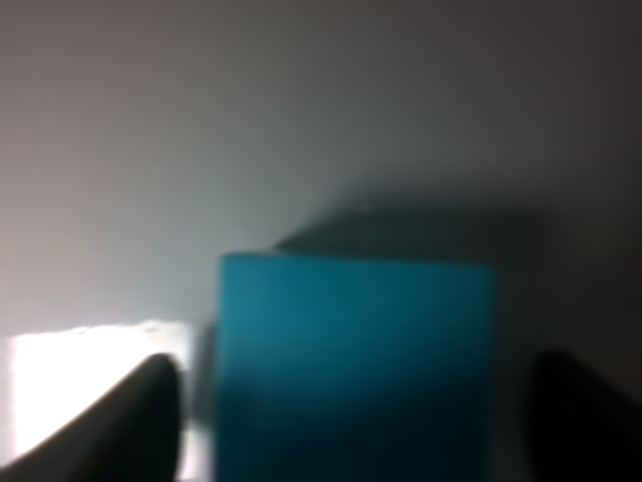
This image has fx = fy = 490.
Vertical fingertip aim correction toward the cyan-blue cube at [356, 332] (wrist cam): up
